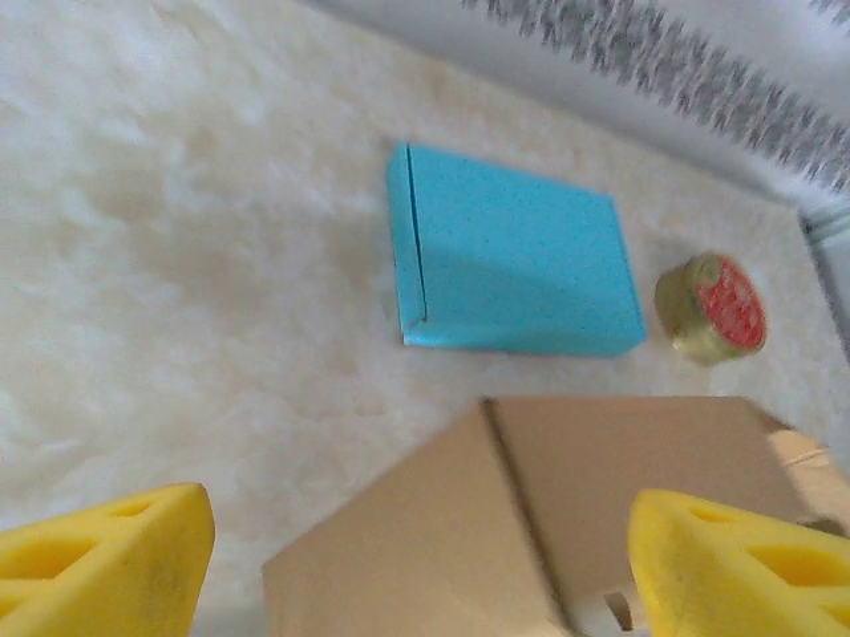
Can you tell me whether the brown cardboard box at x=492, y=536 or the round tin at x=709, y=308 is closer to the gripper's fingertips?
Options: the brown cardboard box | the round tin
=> the brown cardboard box
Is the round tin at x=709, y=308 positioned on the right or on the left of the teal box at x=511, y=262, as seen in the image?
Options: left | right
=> right
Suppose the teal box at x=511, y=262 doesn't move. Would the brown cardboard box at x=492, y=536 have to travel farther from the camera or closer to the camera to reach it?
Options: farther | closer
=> farther
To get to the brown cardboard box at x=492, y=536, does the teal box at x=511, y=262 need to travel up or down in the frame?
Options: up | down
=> down
